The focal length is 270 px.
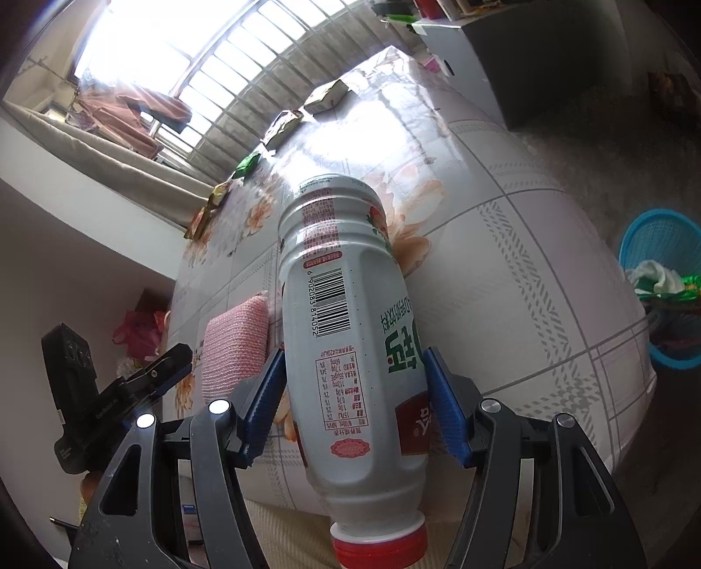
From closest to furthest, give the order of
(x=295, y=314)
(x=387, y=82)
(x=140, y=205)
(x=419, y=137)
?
(x=295, y=314), (x=419, y=137), (x=387, y=82), (x=140, y=205)

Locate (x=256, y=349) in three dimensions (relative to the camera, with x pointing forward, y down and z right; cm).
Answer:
(19.7, 4.8, -8.0)

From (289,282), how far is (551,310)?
0.12 m

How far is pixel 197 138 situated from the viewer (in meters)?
1.66

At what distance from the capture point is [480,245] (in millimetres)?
130

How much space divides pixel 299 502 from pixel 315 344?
139 mm

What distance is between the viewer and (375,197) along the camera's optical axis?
136mm

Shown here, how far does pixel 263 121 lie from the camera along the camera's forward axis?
1708 millimetres

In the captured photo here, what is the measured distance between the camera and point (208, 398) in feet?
0.64

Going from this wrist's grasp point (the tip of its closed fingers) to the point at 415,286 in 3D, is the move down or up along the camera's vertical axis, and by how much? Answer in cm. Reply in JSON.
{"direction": "up", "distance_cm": 3.7}

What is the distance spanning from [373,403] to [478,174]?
145 mm

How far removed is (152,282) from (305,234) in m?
1.22

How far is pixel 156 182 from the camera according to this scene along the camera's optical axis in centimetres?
97.1

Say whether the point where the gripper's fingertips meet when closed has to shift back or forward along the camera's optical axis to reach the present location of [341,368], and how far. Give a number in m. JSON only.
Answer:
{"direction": "back", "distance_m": 0.041}

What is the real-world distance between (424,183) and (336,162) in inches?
5.09

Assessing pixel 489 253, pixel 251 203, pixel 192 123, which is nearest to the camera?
pixel 489 253

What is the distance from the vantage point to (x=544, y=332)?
3.77 inches

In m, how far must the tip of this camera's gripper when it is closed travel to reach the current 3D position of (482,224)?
0.10

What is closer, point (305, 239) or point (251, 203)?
point (305, 239)

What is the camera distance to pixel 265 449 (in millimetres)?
173

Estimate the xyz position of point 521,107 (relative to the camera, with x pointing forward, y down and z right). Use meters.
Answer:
(0.596, -0.579, 0.522)

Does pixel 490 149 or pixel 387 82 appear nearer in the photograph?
pixel 490 149

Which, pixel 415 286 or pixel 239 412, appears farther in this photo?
pixel 415 286

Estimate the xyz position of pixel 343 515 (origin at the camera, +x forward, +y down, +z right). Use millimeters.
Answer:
(75, 87, -6)

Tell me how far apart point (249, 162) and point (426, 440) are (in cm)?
52.9

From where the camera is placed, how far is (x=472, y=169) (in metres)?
0.15

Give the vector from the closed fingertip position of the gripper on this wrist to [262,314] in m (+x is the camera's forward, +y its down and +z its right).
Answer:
(0.086, -0.015, -0.081)
